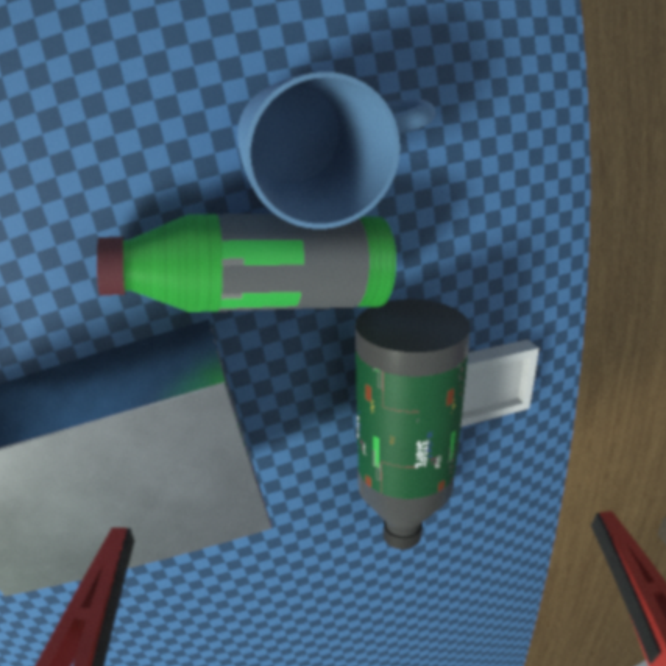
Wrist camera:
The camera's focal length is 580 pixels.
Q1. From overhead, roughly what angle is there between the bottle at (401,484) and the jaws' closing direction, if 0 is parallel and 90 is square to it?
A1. 86°.

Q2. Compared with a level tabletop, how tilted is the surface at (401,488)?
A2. 29°.

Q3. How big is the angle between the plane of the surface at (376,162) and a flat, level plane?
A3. 86°.

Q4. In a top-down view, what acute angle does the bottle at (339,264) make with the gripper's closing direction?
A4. 5°.

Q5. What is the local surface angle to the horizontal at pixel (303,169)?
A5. 1°.

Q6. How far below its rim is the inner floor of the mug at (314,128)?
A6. 6.3 cm.

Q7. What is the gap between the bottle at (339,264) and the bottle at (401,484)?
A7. 1.4 cm.

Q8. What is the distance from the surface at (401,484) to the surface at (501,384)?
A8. 12.0 cm.

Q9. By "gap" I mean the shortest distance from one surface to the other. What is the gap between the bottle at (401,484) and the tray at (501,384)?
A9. 0.9 cm.

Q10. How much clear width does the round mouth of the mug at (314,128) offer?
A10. 6.6 cm.

